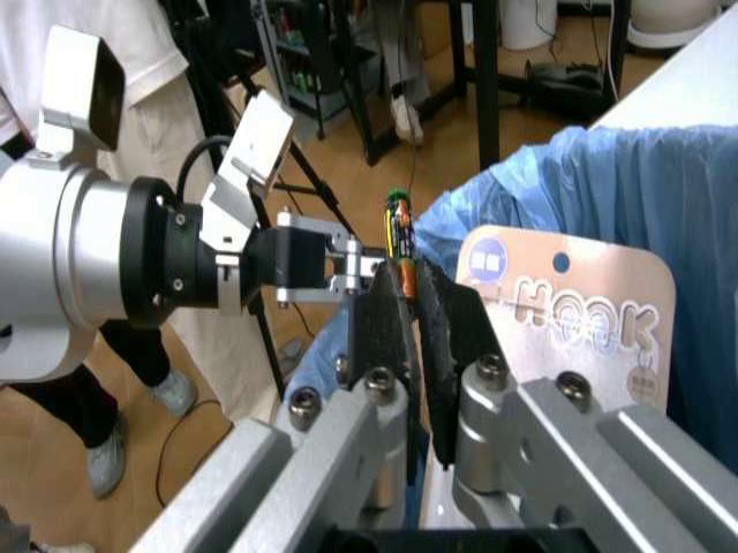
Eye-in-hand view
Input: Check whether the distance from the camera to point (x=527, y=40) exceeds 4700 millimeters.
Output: no
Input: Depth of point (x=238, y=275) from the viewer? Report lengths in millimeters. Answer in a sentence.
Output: Point (x=238, y=275) is at a depth of 278 millimeters.
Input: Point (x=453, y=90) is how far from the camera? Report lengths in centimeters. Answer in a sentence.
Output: From where the picture was taken, point (x=453, y=90) is about 227.8 centimeters away.
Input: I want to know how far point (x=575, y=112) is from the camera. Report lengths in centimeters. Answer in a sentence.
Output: Point (x=575, y=112) is at a depth of 170.7 centimeters.
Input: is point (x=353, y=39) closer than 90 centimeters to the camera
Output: no
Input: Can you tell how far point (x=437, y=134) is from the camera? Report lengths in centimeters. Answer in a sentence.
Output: From the viewpoint of this photo, point (x=437, y=134) is 208.9 centimeters away.
